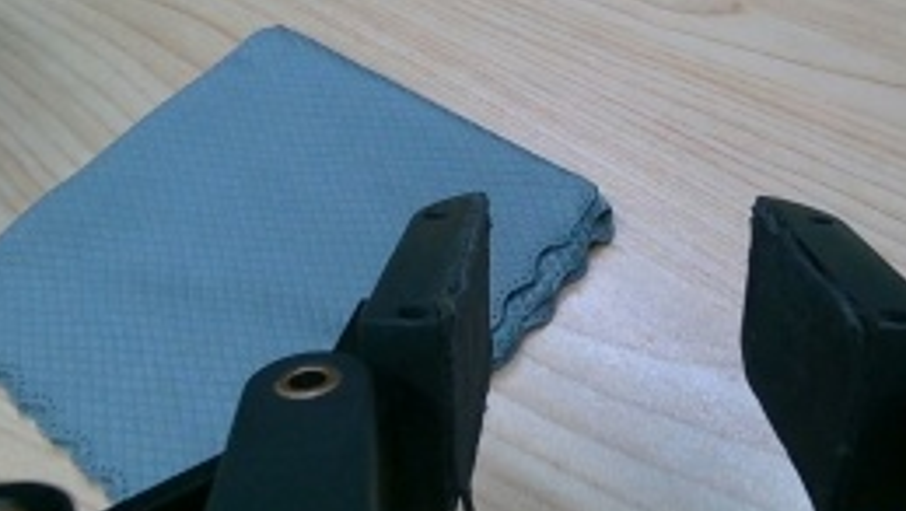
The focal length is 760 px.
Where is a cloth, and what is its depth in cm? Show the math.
Position in the image: (187, 267)
Opposite edges: (63, 443), (471, 125)
Apparent size = √((471 − 63)² + (443 − 125)²) = 517 px
Physical size ≈ 12.1 cm
Depth = focal length × physical size ÷ apparent size = 760 × 12.1 ÷ 517 = 17.8 cm
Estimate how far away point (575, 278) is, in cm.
18.3
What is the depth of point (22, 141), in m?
0.222
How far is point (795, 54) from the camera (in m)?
0.223
